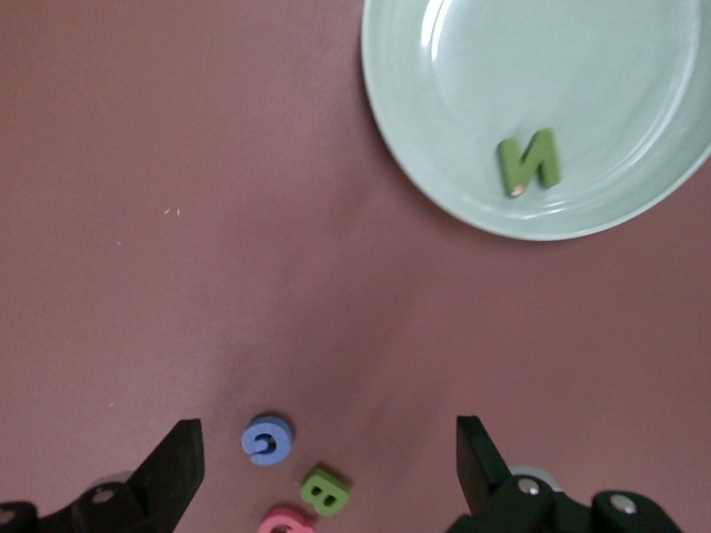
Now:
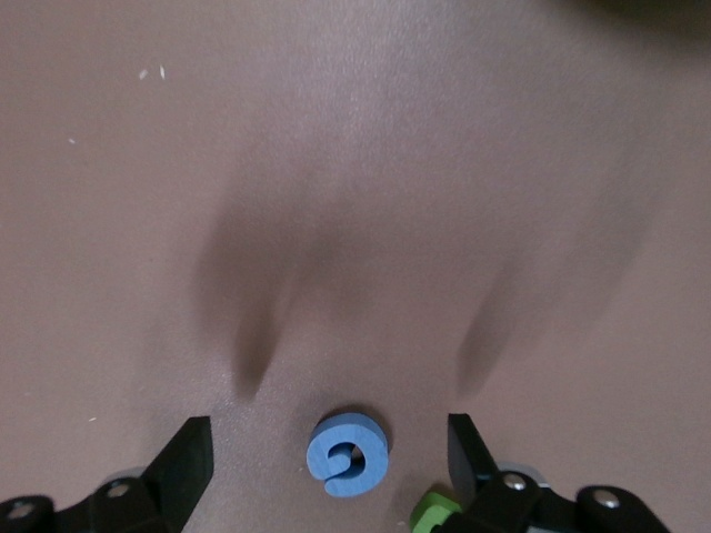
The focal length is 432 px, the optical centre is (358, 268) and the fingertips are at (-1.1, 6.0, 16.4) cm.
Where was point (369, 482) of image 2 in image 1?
[278, 458]
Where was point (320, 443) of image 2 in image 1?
[250, 432]
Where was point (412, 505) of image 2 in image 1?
[304, 474]
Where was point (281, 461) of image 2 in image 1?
[226, 440]
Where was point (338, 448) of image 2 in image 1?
[260, 436]
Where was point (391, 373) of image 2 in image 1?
[298, 395]
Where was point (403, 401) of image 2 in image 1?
[305, 411]
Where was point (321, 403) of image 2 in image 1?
[254, 408]
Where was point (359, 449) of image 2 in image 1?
[273, 438]
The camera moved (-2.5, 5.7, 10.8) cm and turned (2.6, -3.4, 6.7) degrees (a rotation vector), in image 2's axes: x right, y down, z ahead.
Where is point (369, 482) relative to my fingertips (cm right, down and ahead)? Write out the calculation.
Same point in image 1: (278, 458)
Lens distortion: small
Without the rotation = (278, 458) rotated by (-2.6, 3.4, -6.7) degrees = (327, 487)
Disparity in x = 327 - 369 = -42 px
Pixels from centre = 327 - 358 = -31 px
Depth = (focal length * move right - pixels from centre * move ahead) / disparity = (432 * (-2.5) - (-31) * 10.8) / (-42) = (-1080 - (-334.8)) / (-42) = -745.2 / (-42) = 17.7 cm
Right of the camera = (x - centre x) * depth / focal length = (369 - 358) * 17.7 / 432 = 0.5 cm
Down from the camera = (y - centre y) * depth / focal length = (482 - 268) * 17.7 / 432 = 8.8 cm
Offset = (right, down, depth) - fingertips = (0.5, 8.8, 17.7) - (-1.1, 6.0, 16.4) = (1.6, 2.8, 1.3) cm
Between the fingers? no
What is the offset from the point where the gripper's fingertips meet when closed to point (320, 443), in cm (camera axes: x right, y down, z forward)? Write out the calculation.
Same point in image 1: (250, 432)
Lens distortion: small
Without the rotation = (250, 432) rotated by (-2.6, 3.4, -6.7) degrees = (296, 463)
Disparity in x = 296 - 320 = -24 px
Pixels from centre = 296 - 358 = -62 px
Depth = (focal length * move right - pixels from centre * move ahead) / disparity = (432 * (-2.5) - (-62) * 10.8) / (-24) = (-1080 - (-669.6)) / (-24) = -410.4 / (-24) = 17.1 cm
Right of the camera = (x - centre x) * depth / focal length = (320 - 358) * 17.1 / 432 = -1.5 cm
Down from the camera = (y - centre y) * depth / focal length = (443 - 268) * 17.1 / 432 = 6.9 cm
Offset = (right, down, depth) - fingertips = (-1.5, 6.9, 17.1) - (-1.1, 6.0, 16.4) = (-0.4, 0.9, 0.7) cm
Between the fingers? maybe
